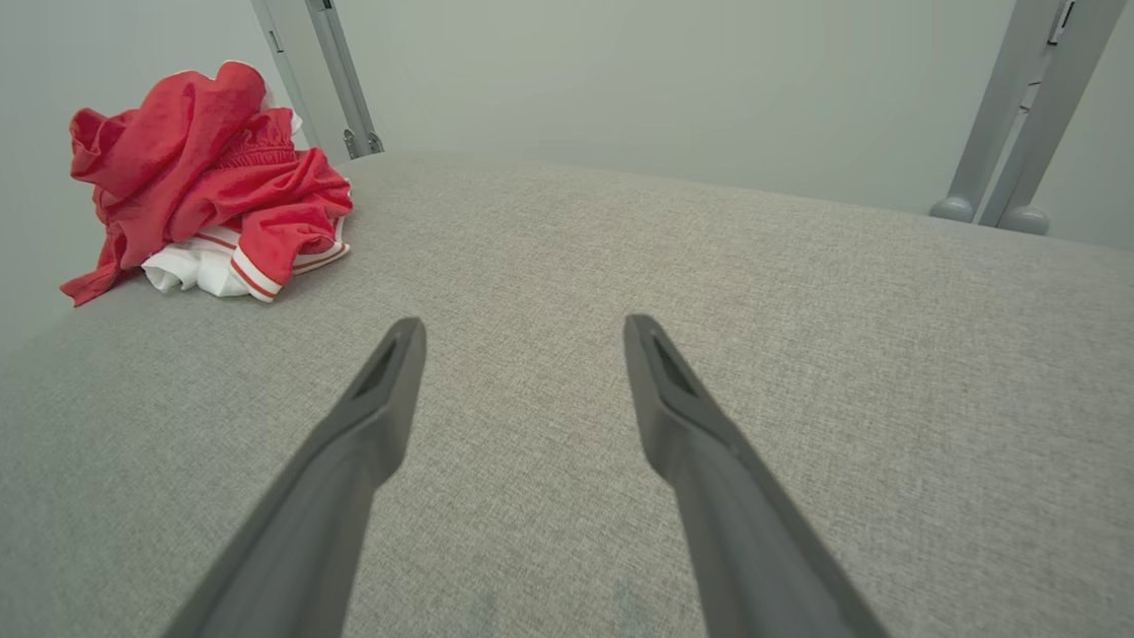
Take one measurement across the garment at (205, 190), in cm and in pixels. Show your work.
Actual size ≈ 16.2 cm
Edge pixels: (203, 74), (207, 292)
Size in pixels = √((207 - 203)² + (292 - 74)²) = 218 px
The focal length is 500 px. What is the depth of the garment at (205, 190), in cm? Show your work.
Distance = focal length × actual size / size in pixels = 500 × 16.2 / 218 = 37.2 cm
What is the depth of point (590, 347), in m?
0.252
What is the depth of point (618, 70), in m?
0.678
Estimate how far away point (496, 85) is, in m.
0.806
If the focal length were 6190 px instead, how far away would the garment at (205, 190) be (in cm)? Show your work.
Distance = focal length × actual size / size in pixels = 6190 × 16.2 / 218 = 460.0 cm
